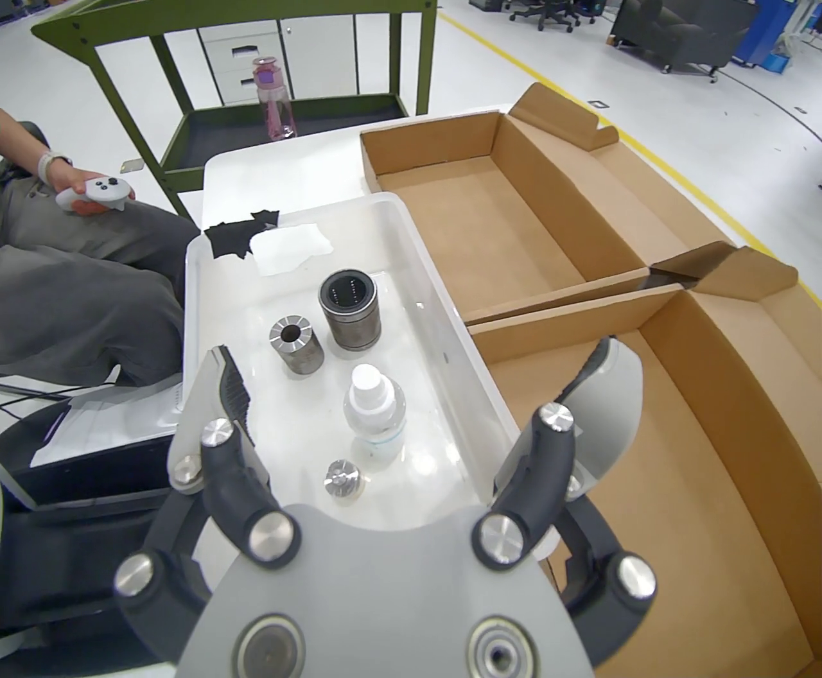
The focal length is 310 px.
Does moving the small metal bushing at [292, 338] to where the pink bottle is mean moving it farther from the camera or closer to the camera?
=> farther
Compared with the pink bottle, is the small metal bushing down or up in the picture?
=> down
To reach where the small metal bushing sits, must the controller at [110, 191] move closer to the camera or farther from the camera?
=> closer
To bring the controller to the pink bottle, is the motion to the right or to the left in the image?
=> right
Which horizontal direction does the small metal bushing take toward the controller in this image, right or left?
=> left
